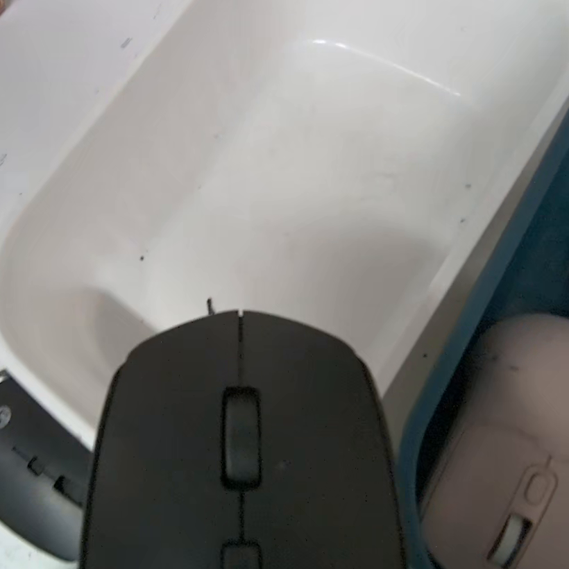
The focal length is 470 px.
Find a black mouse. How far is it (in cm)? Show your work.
Location: (243, 489)
Opposite edges: (83, 536), (400, 534)
Apparent span = √((400 − 83)² + (536 − 534)²) = 317 px
Physical span ≈ 5.4 cm
Depth = focal length × physical span ÷ apparent span = 470 × 5.4 ÷ 317 = 8.0 cm
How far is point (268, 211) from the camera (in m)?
0.246
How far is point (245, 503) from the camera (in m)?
0.078
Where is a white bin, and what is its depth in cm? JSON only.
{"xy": [341, 163], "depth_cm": 24.6}
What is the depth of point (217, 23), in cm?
22.7
